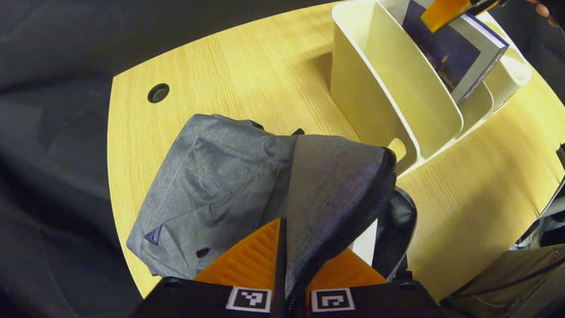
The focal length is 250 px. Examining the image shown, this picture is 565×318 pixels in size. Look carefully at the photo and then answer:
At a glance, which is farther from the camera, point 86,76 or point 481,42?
point 86,76

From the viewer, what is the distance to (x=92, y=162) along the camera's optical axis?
0.636m

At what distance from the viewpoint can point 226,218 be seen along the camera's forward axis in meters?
0.327

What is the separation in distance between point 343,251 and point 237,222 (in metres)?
0.239

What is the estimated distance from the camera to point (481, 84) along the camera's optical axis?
0.802 feet

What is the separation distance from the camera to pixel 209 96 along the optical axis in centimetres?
45.3

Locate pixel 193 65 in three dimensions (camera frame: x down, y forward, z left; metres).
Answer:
(-0.241, 0.494, 0.210)

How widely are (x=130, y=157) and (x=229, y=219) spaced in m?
0.268

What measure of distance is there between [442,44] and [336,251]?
0.308 metres

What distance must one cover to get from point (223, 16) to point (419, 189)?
59.0 centimetres

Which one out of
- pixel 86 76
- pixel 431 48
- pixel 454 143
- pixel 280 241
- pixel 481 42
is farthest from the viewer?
pixel 86 76

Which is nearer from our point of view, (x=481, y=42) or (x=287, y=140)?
(x=481, y=42)

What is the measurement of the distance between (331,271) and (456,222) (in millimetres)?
347

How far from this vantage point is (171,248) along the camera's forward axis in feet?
1.016

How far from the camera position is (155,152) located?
0.418 metres

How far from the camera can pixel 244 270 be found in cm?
9.4

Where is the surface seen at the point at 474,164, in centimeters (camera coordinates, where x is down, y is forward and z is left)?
(2.6, 34.0, -35.0)

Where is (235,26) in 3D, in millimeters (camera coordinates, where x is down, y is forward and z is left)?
(-383, 523, 126)

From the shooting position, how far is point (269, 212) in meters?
0.325

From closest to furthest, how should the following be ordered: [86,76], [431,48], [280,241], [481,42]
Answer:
[280,241]
[481,42]
[431,48]
[86,76]

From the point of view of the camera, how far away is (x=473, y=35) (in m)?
0.174

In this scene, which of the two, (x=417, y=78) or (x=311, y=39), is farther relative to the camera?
(x=311, y=39)

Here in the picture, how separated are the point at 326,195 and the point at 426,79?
0.848ft
